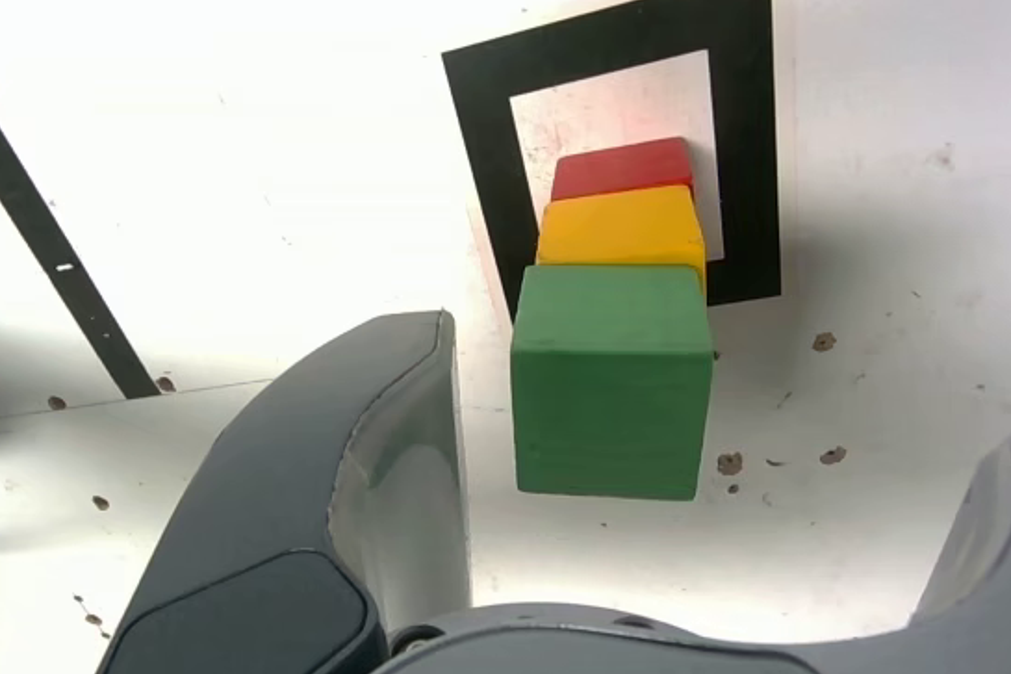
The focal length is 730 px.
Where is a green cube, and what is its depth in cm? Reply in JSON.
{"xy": [613, 361], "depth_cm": 14.3}
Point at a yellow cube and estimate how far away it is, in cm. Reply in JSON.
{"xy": [642, 227], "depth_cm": 18.3}
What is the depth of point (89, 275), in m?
0.30
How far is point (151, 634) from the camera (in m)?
0.07
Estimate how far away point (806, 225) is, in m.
0.24
